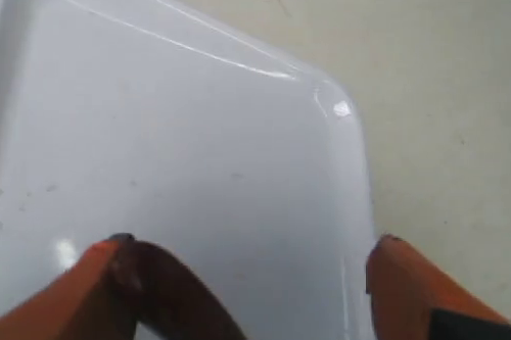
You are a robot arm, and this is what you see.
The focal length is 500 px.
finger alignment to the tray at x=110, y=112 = left 5.7 centimetres / up 1.2 centimetres
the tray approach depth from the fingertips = 8.4 centimetres
